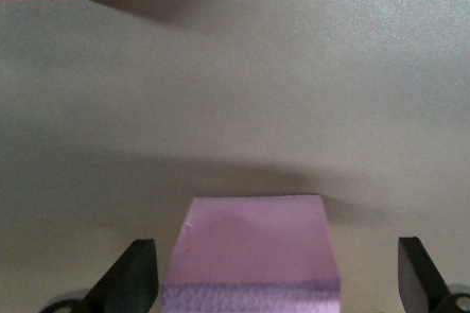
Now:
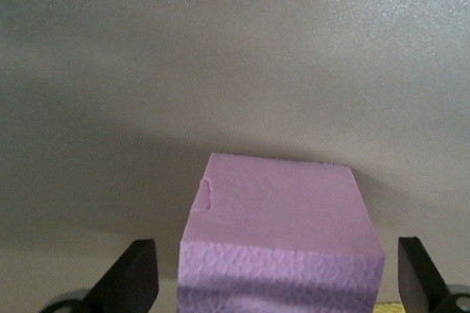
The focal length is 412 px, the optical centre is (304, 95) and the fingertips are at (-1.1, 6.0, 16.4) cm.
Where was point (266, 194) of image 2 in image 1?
[240, 233]
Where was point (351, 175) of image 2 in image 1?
[321, 203]
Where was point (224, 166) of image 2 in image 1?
[204, 209]
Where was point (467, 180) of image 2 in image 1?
[432, 186]
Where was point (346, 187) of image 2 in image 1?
[314, 216]
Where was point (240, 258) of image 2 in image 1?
[215, 293]
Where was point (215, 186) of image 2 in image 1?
[195, 229]
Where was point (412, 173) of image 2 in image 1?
[383, 181]
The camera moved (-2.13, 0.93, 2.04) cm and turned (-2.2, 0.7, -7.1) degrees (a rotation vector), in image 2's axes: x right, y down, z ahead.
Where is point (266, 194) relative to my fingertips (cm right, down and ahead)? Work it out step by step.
Same point in image 1: (240, 233)
Lens distortion: small
With the camera's turn undone = (240, 233) rotated by (2.2, -0.7, 7.1) degrees = (220, 207)
Shift in x = 220 - 266 = -46 px
Pixels from centre = 220 - 304 = -84 px
Depth = (focal length · move right - pixels from centre · move ahead) / shift = (412 · (-2.13) - (-84) · 2.04) / (-46) = (-877.56 - (-171.36)) / (-46) = -706.2 / (-46) = 15.4 cm
Right of the camera = (x - centre x) · depth / focal length = (266 - 304) · 15.4 / 412 = -1.4 cm
Down from the camera = (y - centre y) · depth / focal length = (194 - 95) · 15.4 / 412 = 3.7 cm
From the fingertips = (right, down, depth) - fingertips = (-1.4, 3.7, 15.4) - (-1.1, 6.0, 16.4) = (-0.3, -2.3, -1.0) cm
Is that point where the fingertips would close? no
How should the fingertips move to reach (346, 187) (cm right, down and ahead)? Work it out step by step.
Same point in image 1: (314, 216)
Lens distortion: small
With the camera's turn undone = (314, 216) rotated by (2.2, -0.7, 7.1) degrees = (295, 199)
Shift in x = 295 - 346 = -51 px
Pixels from centre = 295 - 304 = -9 px
Depth = (focal length · move right - pixels from centre · move ahead) / shift = (412 · (-2.13) - (-9) · 2.04) / (-51) = (-877.56 - (-18.36)) / (-51) = -859.2 / (-51) = 16.8 cm
Right of the camera = (x - centre x) · depth / focal length = (346 - 304) · 16.8 / 412 = 1.7 cm
Down from the camera = (y - centre y) · depth / focal length = (187 - 95) · 16.8 / 412 = 3.8 cm
From the fingertips = (right, down, depth) - fingertips = (1.7, 3.8, 16.8) - (-1.1, 6.0, 16.4) = (2.8, -2.2, 0.4) cm
Is that point where the fingertips would close? no
